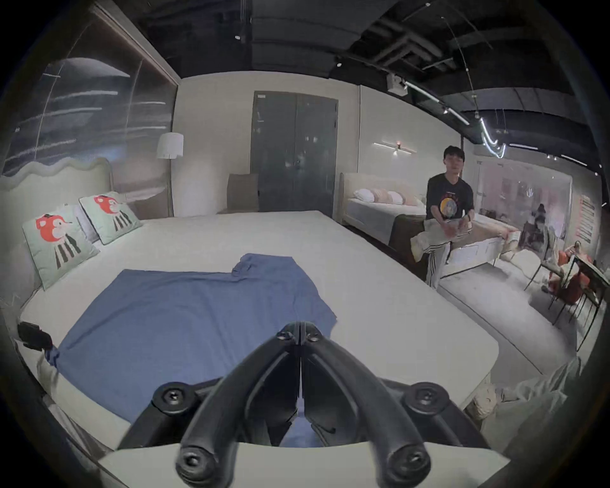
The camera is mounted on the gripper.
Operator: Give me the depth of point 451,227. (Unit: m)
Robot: It's roughly 0.996 metres from the lens.
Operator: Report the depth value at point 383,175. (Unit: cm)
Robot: Maybe 318.2 centimetres.
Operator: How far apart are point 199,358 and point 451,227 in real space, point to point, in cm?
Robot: Close to 146.6 centimetres.
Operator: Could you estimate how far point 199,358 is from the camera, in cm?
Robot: Roughly 23.0 centimetres.
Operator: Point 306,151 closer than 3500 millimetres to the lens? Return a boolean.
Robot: true
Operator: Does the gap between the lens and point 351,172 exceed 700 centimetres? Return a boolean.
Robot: false
